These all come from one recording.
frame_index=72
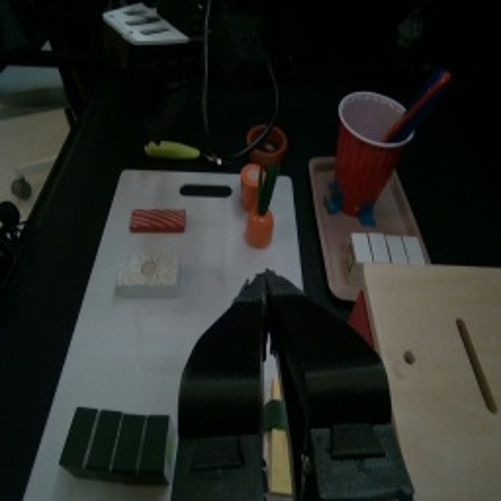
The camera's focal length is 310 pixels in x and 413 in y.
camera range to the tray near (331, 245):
0.443 m.
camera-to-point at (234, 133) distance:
0.574 m.
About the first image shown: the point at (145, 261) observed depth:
0.381 m.
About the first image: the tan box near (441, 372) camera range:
0.237 m.
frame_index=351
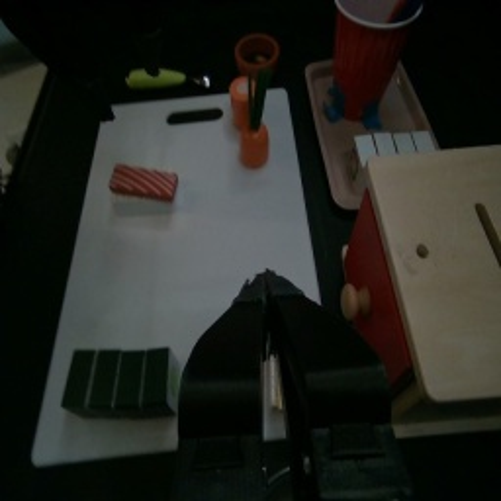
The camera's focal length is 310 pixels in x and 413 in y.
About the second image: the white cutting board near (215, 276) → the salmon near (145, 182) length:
0.115 m.
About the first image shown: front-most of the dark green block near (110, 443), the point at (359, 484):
The point at (359, 484).
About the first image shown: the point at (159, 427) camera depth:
0.265 m.
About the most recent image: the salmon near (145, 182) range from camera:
0.350 m.
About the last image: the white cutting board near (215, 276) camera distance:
0.333 m.
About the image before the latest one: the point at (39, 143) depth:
1.615 m.
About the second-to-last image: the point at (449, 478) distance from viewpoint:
0.203 m.
